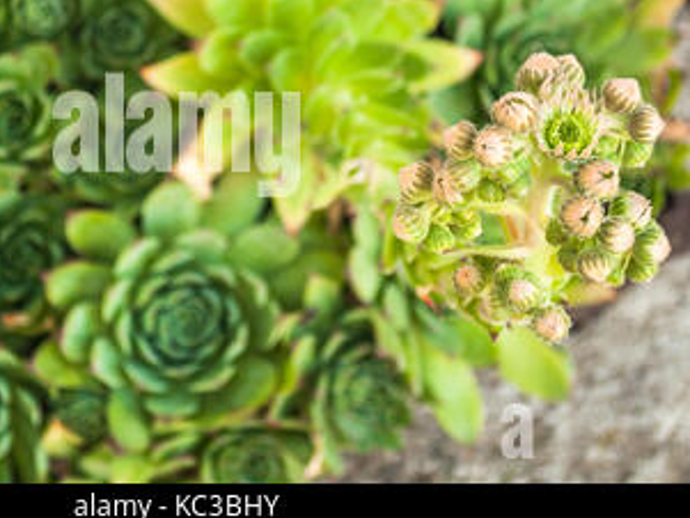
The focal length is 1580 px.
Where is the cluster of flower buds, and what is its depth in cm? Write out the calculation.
Pixel: (537, 198)
Opposite edges: (445, 294), (638, 85)
Span in the image = √((638 − 445)² + (294 − 85)²) = 284 px
Actual span ≈ 6.3 cm
Distance = focal length × actual span ÷ span in the image = 1580 × 6.3 ÷ 284 = 35.0 cm
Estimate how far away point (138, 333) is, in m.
0.43
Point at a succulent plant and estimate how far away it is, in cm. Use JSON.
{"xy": [315, 49], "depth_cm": 43.3}
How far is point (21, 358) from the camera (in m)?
0.45
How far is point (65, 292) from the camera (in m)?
0.43
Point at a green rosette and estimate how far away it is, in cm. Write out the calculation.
Pixel: (170, 310)
Opposite edges: (108, 427), (257, 198)
Span in the image = √((257 − 108)² + (427 − 198)²) = 273 px
Actual span ≈ 7.5 cm
Distance = focal length × actual span ÷ span in the image = 1580 × 7.5 ÷ 273 = 43.4 cm
